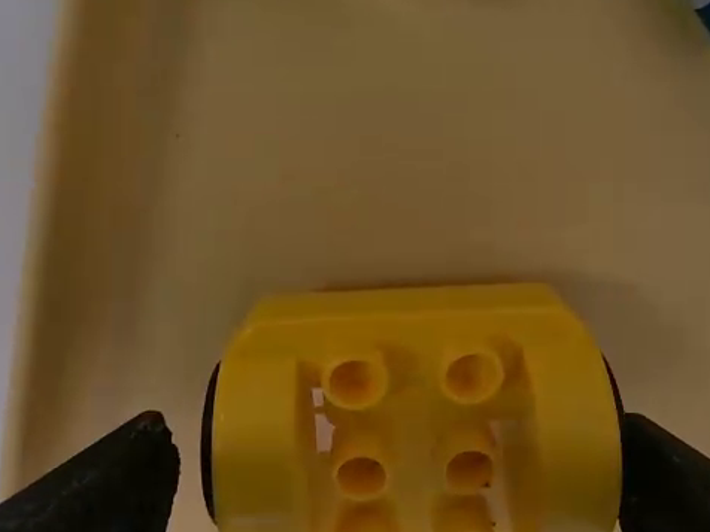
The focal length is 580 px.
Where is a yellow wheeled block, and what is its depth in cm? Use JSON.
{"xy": [412, 429], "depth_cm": 8.9}
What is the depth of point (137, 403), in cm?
10.9
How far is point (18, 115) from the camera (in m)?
0.092
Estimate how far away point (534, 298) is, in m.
0.094
